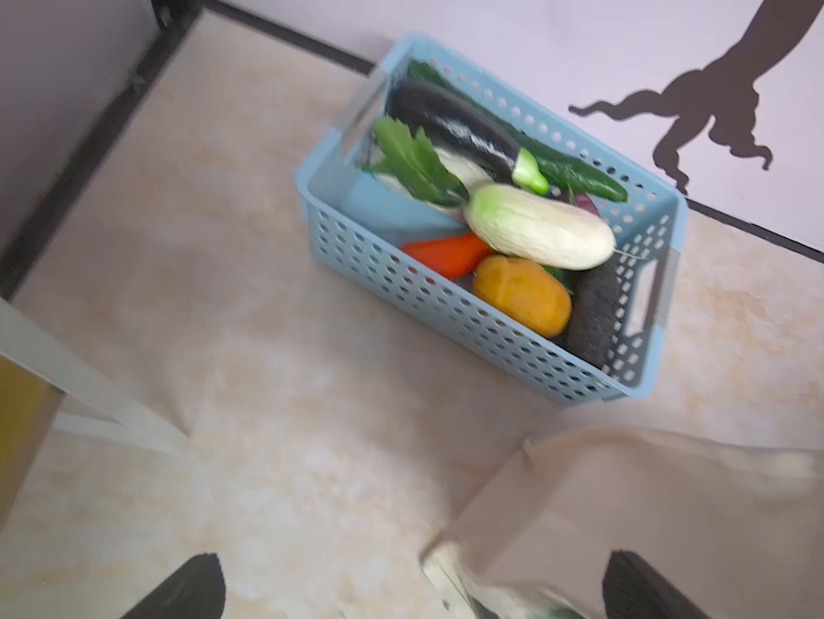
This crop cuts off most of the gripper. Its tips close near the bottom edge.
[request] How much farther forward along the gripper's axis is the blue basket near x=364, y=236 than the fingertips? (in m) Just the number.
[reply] 0.233
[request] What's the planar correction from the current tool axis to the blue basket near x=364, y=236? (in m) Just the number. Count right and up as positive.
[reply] (-0.029, 0.023)
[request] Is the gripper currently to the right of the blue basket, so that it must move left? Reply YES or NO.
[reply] YES
